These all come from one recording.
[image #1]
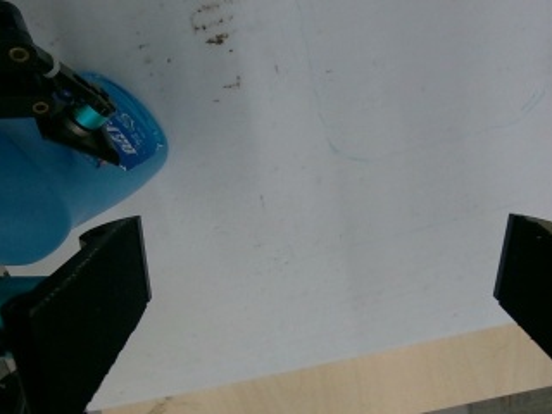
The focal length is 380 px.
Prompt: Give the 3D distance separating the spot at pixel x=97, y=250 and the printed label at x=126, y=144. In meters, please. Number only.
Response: 0.166

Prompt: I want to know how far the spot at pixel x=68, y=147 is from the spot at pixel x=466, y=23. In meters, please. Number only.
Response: 0.278

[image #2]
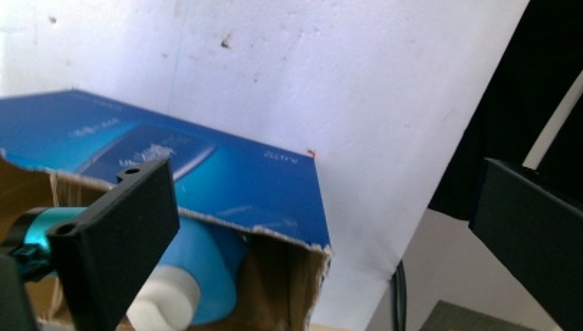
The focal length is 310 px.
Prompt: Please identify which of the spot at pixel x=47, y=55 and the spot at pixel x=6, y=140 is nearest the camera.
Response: spot at pixel x=6, y=140

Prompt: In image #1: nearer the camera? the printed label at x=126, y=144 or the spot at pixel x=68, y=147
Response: spot at pixel x=68, y=147

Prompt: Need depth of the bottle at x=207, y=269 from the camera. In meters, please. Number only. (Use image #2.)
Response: 0.172

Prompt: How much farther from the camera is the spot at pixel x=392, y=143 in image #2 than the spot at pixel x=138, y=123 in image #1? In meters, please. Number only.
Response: 0.067

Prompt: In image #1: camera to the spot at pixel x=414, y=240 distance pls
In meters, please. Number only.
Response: 0.331

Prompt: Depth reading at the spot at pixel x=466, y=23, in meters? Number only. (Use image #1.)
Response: 0.272

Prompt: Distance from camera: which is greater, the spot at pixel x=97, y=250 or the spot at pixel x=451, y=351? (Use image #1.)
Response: spot at pixel x=451, y=351

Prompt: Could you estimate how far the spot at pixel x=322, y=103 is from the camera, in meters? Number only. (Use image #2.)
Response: 0.309

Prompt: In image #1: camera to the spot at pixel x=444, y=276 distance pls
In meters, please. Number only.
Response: 0.343

